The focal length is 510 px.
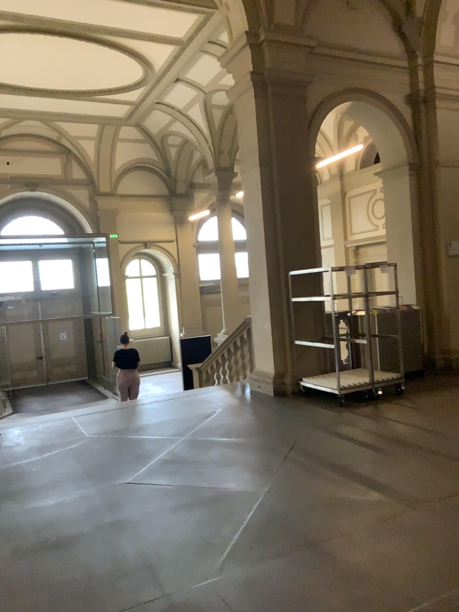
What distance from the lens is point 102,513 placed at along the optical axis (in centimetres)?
352

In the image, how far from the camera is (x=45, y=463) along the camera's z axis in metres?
4.62

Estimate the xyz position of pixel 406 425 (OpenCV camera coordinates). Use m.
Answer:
(1.71, 1.18, 4.98)

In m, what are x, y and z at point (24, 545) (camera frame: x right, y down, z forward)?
(-1.28, 1.49, 3.17)

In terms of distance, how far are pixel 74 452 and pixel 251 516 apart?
2286 millimetres

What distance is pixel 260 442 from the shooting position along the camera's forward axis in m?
4.78

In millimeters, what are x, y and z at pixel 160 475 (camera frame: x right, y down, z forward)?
(-569, 1390, 4145)

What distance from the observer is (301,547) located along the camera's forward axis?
2879 millimetres

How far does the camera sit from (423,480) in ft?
12.1

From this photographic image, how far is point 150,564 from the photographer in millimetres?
2830

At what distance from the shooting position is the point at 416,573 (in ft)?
8.42

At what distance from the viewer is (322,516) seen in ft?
10.6

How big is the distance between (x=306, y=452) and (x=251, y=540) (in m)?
1.53

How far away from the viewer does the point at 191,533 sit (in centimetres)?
315
